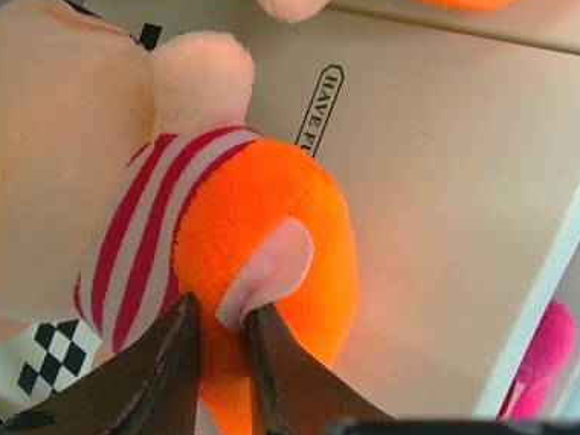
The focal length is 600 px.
Question: Is the spot at (138, 25) more in the foreground than the spot at (431, 118)? Answer yes or no.
Answer: No.

Question: Which is closer: the spot at (527, 391), the spot at (66, 229)? Tell me briefly.
Answer: It looks like the spot at (66, 229) is nearer.

Question: Using depth, how far is the spot at (527, 391) from the spot at (269, 345)? Tell me briefly.
Answer: Estimated: 24.2 centimetres.

Question: The spot at (290, 202) is how far from the spot at (138, 25)? Tell me briefly.
Answer: Looks like 17.1 centimetres.

Question: Please tell me the depth of the spot at (290, 202) as seen from the camera. Tell me briefly.
Answer: The spot at (290, 202) sits about 13.7 centimetres away.

